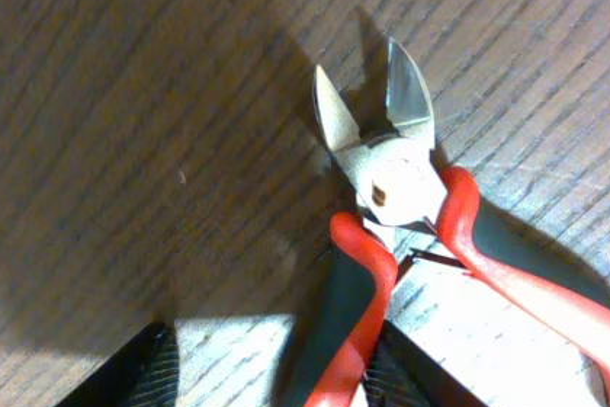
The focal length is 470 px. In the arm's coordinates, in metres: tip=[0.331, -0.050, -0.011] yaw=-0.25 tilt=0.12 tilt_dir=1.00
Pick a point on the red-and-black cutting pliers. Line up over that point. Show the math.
Red-and-black cutting pliers: at (414, 196)
Going straight down, the gripper lands at: (261, 349)
Offset right in the picture ≈ 0.025 m
Offset up in the picture ≈ 0.036 m
Picture right, in the arm's axes = (cos(yaw), sin(yaw)) = (cos(-0.25), sin(-0.25)) = (0.969, -0.247)
Picture up, in the arm's axes = (-sin(yaw), cos(yaw)) = (0.247, 0.969)
Move = offset right * picture right + offset up * picture up = 0.025 * (0.969, -0.247) + 0.036 * (0.247, 0.969) = (0.033, 0.029) m
New position = tip + move = (0.331, -0.050) + (0.033, 0.029) = (0.364, -0.021) m
Distance to move = sqrt(0.033^2 + 0.029^2) = 0.044 m
Already lined up (within 0.02 m)? 0.044 >= 0.02, so no
